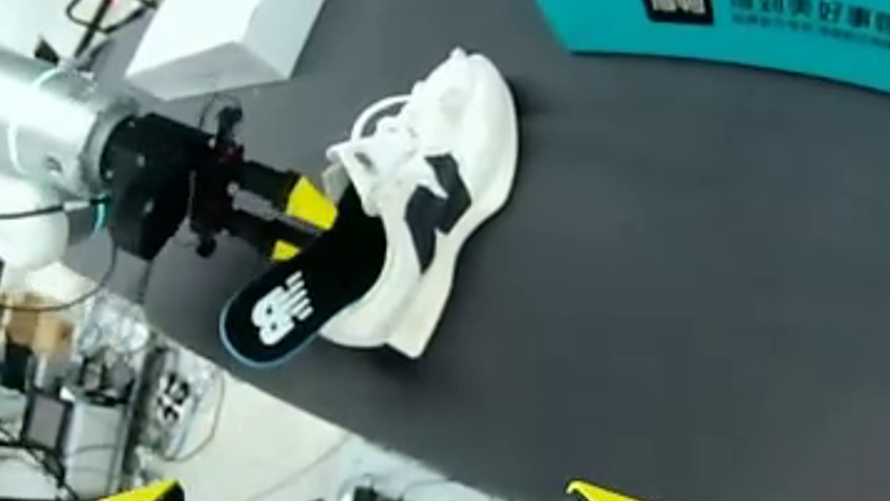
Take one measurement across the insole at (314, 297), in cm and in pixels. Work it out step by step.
True size ≈ 5.3 cm
Edges: (283, 262), (333, 318)
Size in the image = √((333 - 283)² + (318 - 262)²) = 75 px
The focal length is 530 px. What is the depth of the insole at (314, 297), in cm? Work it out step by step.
Depth = focal length × true size / size in the image = 530 × 5.3 / 75 = 37.5 cm
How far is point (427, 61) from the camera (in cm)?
54.2
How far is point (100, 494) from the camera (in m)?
1.875
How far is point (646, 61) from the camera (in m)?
0.394
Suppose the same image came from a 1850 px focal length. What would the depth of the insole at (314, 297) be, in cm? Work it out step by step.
Depth = focal length × true size / size in the image = 1850 × 5.3 / 75 = 130.7 cm
